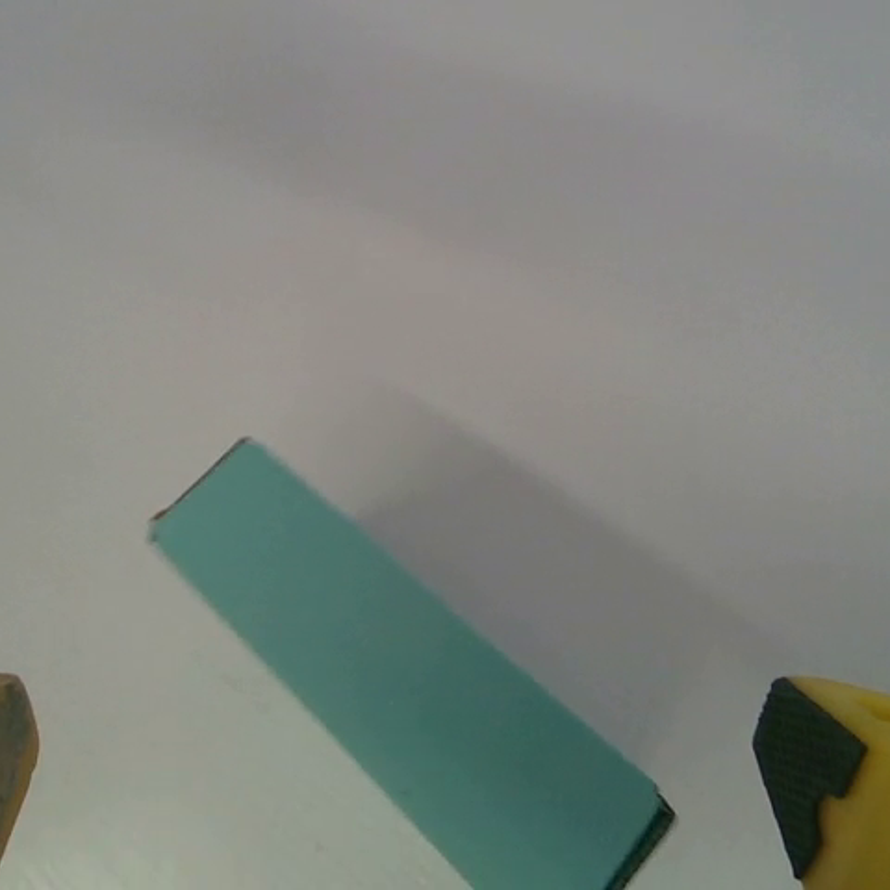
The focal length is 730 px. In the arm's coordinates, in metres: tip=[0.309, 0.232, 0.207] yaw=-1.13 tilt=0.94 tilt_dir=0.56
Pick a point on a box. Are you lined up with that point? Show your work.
Box: at (406, 686)
Where the gripper would land, going straight down: (454, 762)
Gap right in the image ~ -0.012 m
Gap up in the image ~ 0.018 m
Image right, in the arm's axes = (cos(yaw), sin(yaw)) = (cos(-1.13), sin(-1.13)) = (0.427, -0.904)
Image up, in the arm's axes = (-sin(yaw), cos(yaw)) = (0.904, 0.427)
Move = gap right * image right + gap up * image up = -0.012 * (0.427, -0.904) + 0.018 * (0.904, 0.427) = (0.011, 0.019) m
Goal = tip + move = (0.309, 0.232) + (0.011, 0.019) = (0.320, 0.251) m
Length of the move = sqrt(0.011**2 + 0.019**2) = 0.022 m
Lined up (within 0.02 m)? 0.022 >= 0.02, so no
